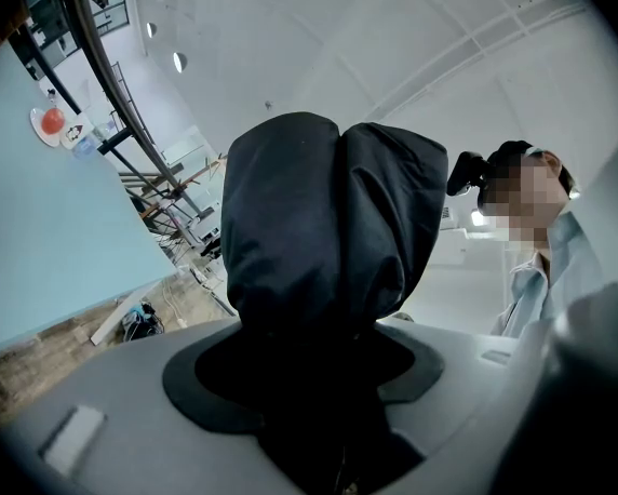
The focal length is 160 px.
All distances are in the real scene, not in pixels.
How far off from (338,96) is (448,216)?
2.379 m

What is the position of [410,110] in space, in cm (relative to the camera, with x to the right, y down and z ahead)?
(118.9, -156.2, 134.4)

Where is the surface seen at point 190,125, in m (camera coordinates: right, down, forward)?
(-3.370, -3.392, 3.268)

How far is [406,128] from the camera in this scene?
151.6 cm

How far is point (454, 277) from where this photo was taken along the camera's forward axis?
1.867 m

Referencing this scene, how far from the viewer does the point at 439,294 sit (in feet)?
6.556

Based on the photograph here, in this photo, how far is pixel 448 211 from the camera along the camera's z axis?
1.488 meters

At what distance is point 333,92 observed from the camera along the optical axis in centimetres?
194.7

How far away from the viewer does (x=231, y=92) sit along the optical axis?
8.873ft

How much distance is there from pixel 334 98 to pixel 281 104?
4.569 feet

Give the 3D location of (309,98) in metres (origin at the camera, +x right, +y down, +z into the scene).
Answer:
(0.019, -2.699, 2.296)

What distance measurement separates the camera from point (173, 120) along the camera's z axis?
2.904 m

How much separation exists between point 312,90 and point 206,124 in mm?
3069

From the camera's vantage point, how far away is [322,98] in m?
2.153

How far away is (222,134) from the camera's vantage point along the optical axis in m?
3.417
